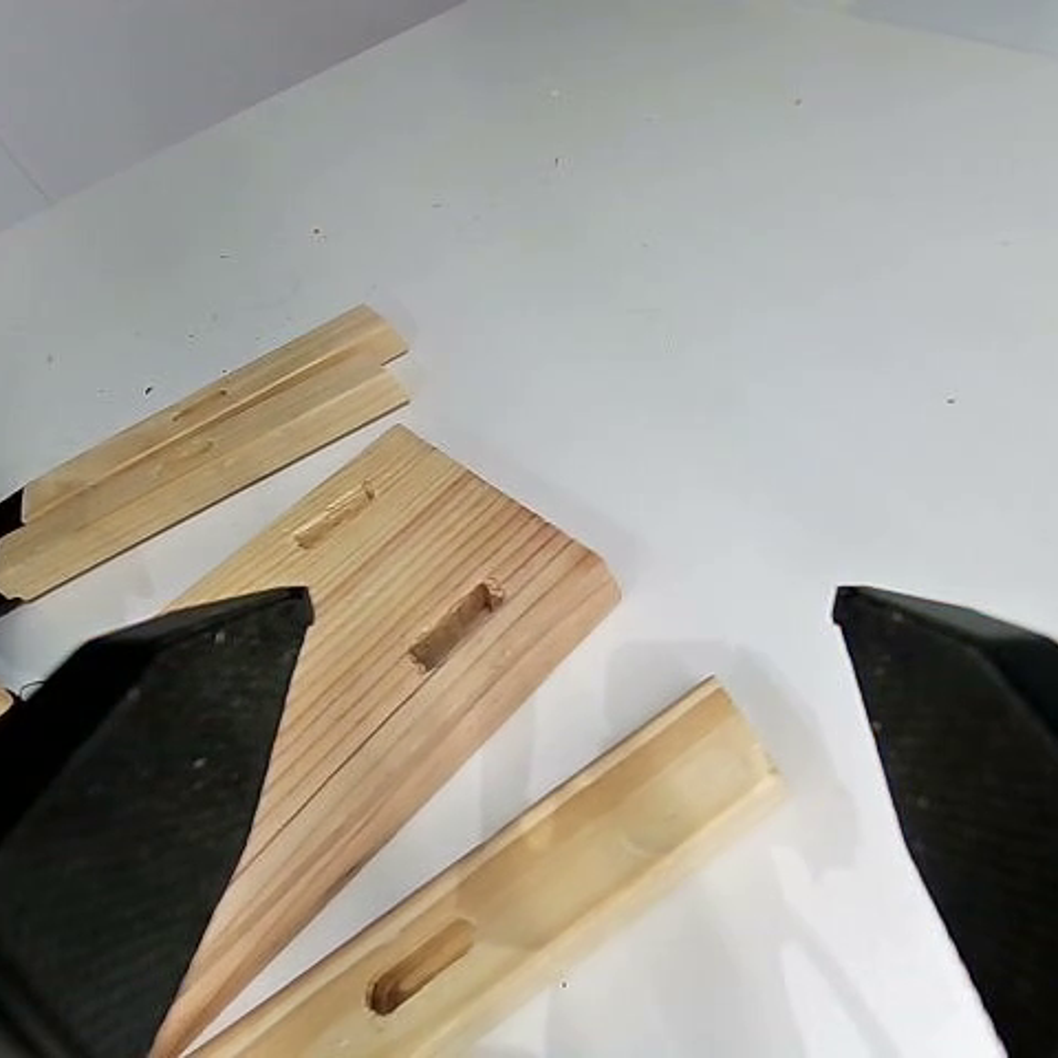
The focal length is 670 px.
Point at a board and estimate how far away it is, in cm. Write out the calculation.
Pixel: (492, 931)
Endpoints: (455, 865), (543, 986)
Size in the image = √((543 − 455)² + (986 − 865)²) = 150 px
True size ≈ 3.8 cm
Distance = focal length × true size / size in the image = 670 × 3.8 / 150 = 17.0 cm
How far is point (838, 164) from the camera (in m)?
0.37
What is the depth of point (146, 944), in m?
0.07
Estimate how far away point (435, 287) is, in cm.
40.4
